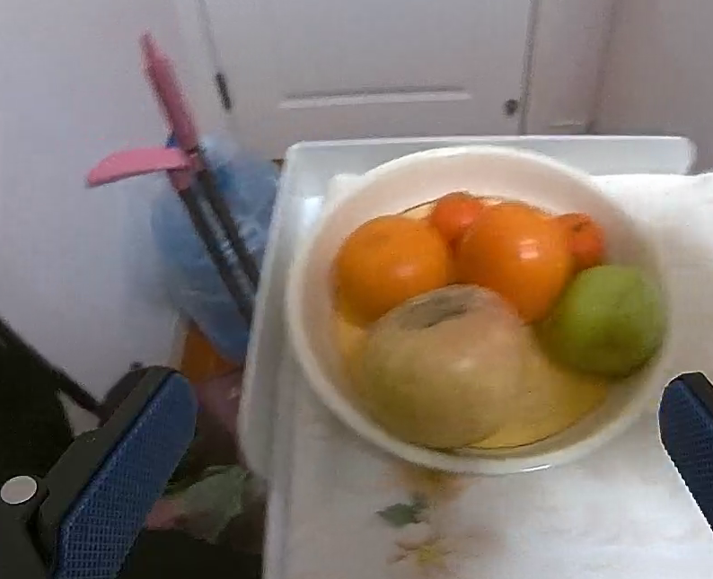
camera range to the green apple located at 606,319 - 0.23 m
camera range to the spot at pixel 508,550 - 0.22 m
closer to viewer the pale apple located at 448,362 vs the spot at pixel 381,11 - the pale apple located at 448,362
